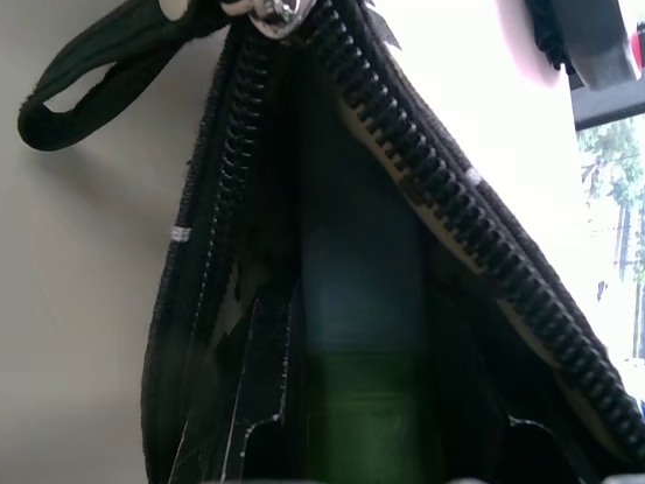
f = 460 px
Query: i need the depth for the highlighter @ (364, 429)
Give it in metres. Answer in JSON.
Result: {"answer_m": 0.078}
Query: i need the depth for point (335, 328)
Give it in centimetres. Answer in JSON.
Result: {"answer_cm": 8.1}
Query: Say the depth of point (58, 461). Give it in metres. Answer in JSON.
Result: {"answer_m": 0.088}
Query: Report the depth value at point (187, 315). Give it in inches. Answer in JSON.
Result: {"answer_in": 2.8}
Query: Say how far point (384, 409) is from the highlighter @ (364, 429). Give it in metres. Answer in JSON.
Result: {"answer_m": 0.005}
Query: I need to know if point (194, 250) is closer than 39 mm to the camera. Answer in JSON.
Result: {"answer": false}
